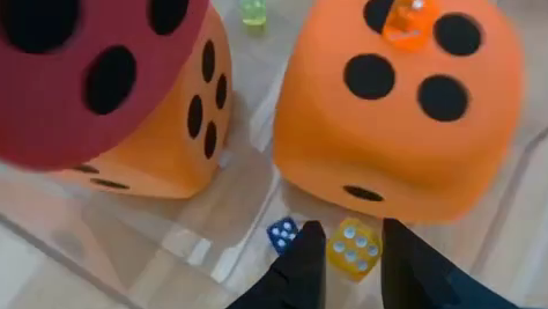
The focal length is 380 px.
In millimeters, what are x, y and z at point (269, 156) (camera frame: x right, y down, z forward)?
(-2, 2, 243)

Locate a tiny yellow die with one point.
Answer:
(353,249)

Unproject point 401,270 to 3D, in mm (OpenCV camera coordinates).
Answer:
(25, 23, 71)

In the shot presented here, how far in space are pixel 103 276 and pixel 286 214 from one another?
0.110 metres

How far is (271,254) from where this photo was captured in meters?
0.219

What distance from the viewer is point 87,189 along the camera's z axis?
0.237 metres

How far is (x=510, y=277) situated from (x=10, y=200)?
0.999 feet

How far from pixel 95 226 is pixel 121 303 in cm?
4.9

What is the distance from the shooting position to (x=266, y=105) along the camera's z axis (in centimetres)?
25.7

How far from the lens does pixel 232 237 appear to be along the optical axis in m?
0.224

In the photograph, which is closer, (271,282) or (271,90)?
(271,282)

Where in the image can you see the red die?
(72, 53)

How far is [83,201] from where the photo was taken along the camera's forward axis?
9.21 inches

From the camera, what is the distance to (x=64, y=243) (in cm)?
22.6

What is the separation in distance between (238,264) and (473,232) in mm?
146

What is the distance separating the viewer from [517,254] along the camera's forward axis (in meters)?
0.216

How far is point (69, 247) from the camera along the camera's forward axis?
0.225 meters

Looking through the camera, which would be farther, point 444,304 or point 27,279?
point 27,279
